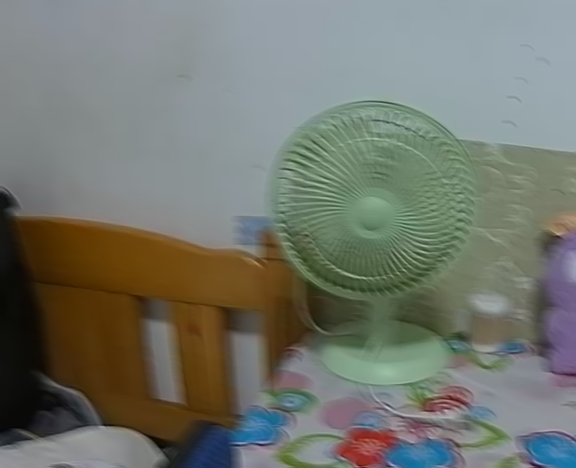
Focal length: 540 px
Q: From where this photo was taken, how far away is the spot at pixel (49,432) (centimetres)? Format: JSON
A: {"answer_cm": 87.8}
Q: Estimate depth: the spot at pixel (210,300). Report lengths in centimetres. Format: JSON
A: {"answer_cm": 82.8}
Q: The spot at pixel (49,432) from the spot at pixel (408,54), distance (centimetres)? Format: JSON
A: {"answer_cm": 86.5}
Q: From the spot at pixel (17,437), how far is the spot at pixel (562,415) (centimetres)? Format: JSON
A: {"answer_cm": 84.8}
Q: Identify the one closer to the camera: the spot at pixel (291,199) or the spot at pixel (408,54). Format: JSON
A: {"answer": "spot at pixel (291,199)"}
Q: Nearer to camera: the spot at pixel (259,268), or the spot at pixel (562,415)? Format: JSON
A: {"answer": "spot at pixel (562,415)"}
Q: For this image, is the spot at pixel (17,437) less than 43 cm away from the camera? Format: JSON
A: {"answer": false}
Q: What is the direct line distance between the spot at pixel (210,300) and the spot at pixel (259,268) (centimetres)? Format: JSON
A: {"answer_cm": 10.4}
